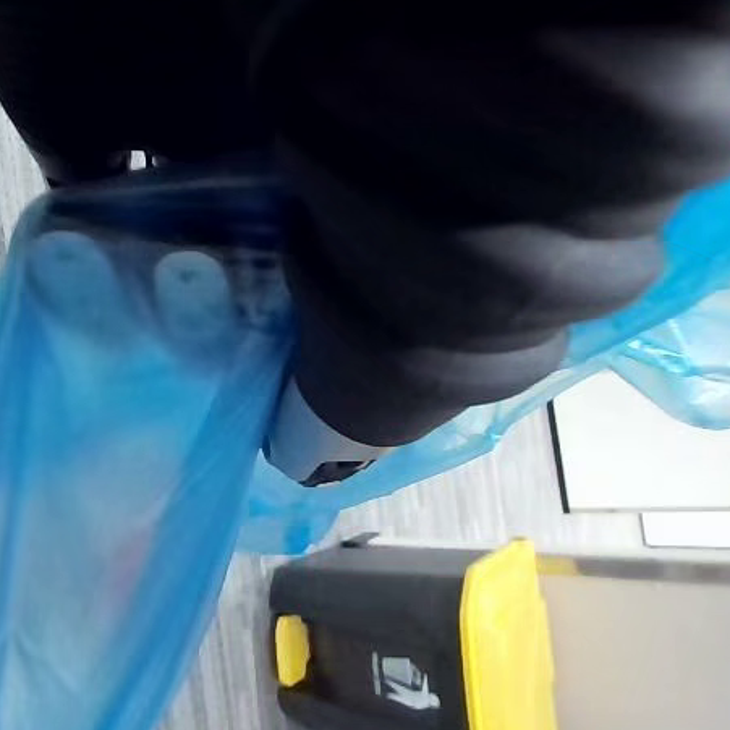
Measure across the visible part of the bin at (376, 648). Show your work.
Actual size: about 50.2 cm
Edge pixels: (274, 648), (549, 648)
Apparent size = 549 - 274 = 275 px
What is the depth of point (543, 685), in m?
0.866
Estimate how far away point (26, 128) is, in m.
0.086
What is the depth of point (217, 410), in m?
0.104
